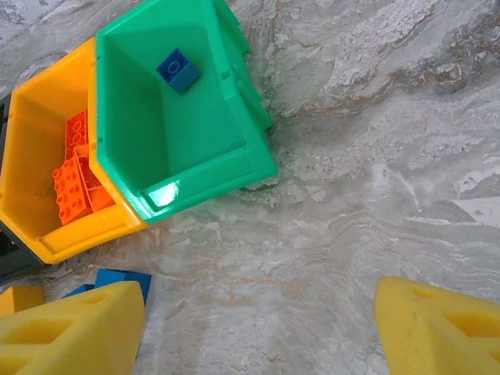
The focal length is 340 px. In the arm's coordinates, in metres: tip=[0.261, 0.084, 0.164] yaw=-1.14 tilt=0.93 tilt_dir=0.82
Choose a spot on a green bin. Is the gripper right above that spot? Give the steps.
Green bin: at (150, 133)
Going straight down, the gripper lands at: (364, 301)
Offset right in the picture ≈ -0.167 m
Offset up in the picture ≈ 0.149 m
Picture right, in the arm's axes = (cos(yaw), sin(yaw)) = (cos(-1.14), sin(-1.14)) = (0.418, -0.909)
Picture up, in the arm's axes = (-sin(yaw), cos(yaw)) = (0.909, 0.418)
Move = offset right × picture right + offset up × picture up = -0.167 × (0.418, -0.909) + 0.149 × (0.909, 0.418) = (0.066, 0.214) m
Target = tip + move = (0.261, 0.084) + (0.066, 0.214) = (0.327, 0.298) m
Length of the move = √(0.066² + 0.214²) = 0.224 m
Lined up (within 0.02 m)? 0.224 ≥ 0.02, so no
